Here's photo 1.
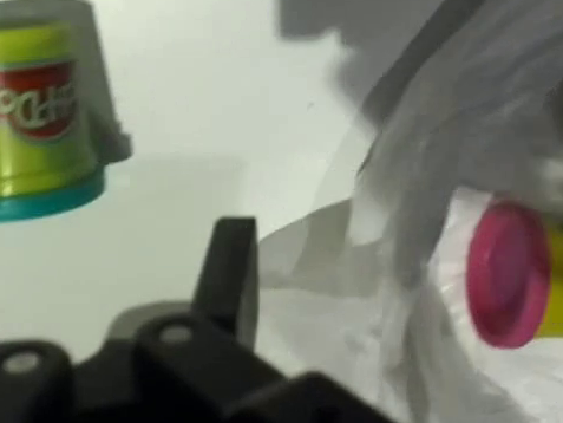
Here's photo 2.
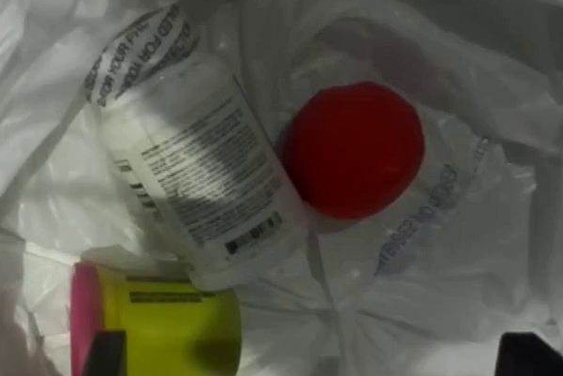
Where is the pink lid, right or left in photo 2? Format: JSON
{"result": "left"}
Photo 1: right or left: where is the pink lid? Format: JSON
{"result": "right"}
